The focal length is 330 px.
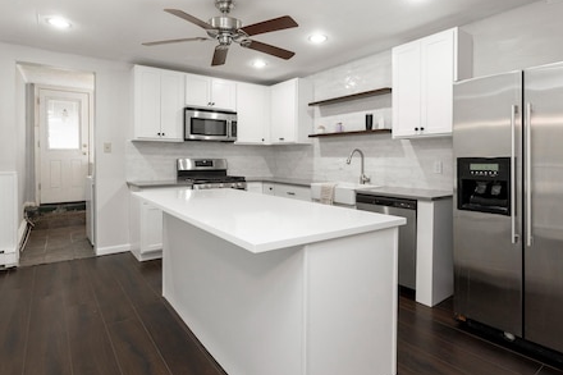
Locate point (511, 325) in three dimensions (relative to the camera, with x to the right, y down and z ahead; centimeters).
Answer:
(150, 90, 232)

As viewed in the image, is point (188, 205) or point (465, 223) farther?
point (465, 223)

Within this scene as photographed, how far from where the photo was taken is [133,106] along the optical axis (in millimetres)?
4021

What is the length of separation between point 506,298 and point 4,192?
4.83m

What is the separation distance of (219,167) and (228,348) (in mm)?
3370

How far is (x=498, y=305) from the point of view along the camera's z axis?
2383 mm

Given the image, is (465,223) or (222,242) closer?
(222,242)

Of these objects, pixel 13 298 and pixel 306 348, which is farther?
pixel 13 298

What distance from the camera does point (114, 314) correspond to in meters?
2.62

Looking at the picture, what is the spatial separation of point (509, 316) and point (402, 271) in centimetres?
93

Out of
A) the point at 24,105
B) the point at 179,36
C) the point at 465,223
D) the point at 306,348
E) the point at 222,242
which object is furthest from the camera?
the point at 24,105

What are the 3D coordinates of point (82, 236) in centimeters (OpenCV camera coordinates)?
(-309, 73, 501)

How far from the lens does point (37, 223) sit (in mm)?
5658

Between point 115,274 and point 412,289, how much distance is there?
2.97 metres

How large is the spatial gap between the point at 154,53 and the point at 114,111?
0.97 meters

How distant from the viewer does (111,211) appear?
166 inches

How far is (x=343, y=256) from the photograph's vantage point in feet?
4.95

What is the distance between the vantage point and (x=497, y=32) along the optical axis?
9.41 feet

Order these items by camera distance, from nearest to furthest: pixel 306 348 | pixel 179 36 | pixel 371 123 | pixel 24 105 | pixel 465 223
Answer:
pixel 306 348, pixel 465 223, pixel 179 36, pixel 371 123, pixel 24 105

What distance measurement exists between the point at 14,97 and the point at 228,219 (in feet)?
11.8

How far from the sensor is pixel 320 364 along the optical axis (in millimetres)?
1442

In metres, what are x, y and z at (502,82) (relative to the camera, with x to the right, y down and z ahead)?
(1.49, -0.72, 2.27)

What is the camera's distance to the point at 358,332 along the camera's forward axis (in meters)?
1.60
